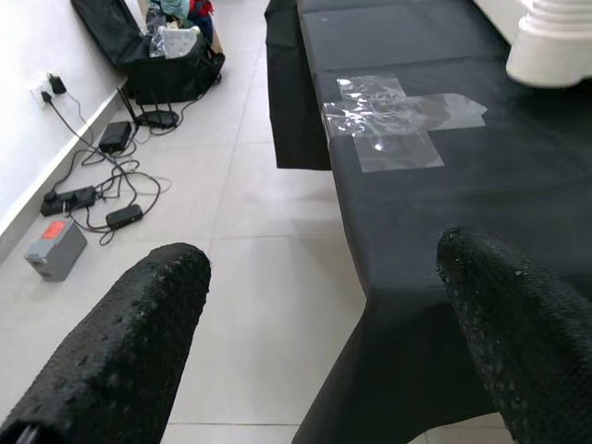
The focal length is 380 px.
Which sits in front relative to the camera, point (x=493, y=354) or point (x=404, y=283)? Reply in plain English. Point (x=493, y=354) is nearer the lens.
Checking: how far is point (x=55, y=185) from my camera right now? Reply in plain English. Around 138 centimetres.
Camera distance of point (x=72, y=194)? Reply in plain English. Looks like 131 centimetres.
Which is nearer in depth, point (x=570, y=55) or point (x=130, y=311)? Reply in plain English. Point (x=130, y=311) sits closer.
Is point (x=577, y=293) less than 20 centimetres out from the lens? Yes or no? yes
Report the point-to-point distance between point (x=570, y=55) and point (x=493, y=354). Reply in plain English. Just about 32 centimetres.
